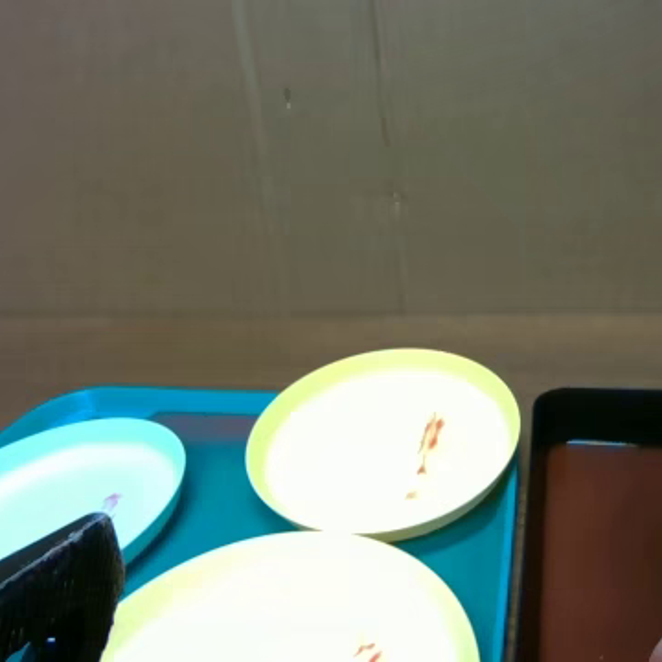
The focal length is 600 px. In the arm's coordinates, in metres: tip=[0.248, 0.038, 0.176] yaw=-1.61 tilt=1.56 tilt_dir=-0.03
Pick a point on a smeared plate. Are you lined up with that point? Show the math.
Smeared plate: pixel (308, 596)
Going straight down, the gripper lands: below the picture
Offset right in the picture ≈ -0.068 m
Offset up in the picture ≈ 0.144 m
Picture right, in the arm's axes = (cos(yaw), sin(yaw)) = (cos(-1.61), sin(-1.61)) = (-0.039, -0.999)
Picture up, in the arm's axes = (-sin(yaw), cos(yaw)) = (0.999, -0.039)
Move = offset right * picture right + offset up * picture up = -0.068 * (-0.039, -0.999) + 0.144 * (0.999, -0.039) = (0.147, 0.062) m
Goal = tip + move = (0.248, 0.038) + (0.147, 0.062) = (0.395, 0.100) m
Distance to move = sqrt(0.147^2 + 0.062^2) = 0.160 m
Lined up (within 0.02 m)? 0.160 >= 0.02, so no
